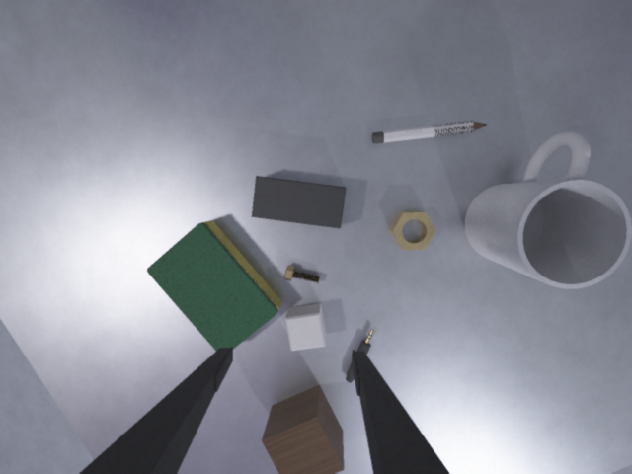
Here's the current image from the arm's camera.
Operator: Are the camera and the point at <618, 169> more than 80 centimetres apart? Return a boolean.
Robot: false
Operator: Checking: how far is the bolt at <299, 276> from my camera right now? Answer in a sentence.
Robot: Its depth is about 33.0 centimetres.
Operator: Please report the distance between the lens and the nut at <424, 235>. Tell me briefly.
Robot: 31.8 centimetres.
Operator: Work out how far the nut at <424, 235> is from the plug at <361, 347>. Tell me briefly.
Robot: About 11.6 centimetres, straight-line.
Operator: Tell me how far into the scene the sponge at <214, 286> sits, measured from the camera. Answer in a sentence.
Robot: The sponge at <214, 286> sits about 31.5 centimetres away.
Operator: How much distance separates the camera from the mug at <557, 226>? Tell me briefly.
Robot: About 30.0 centimetres.
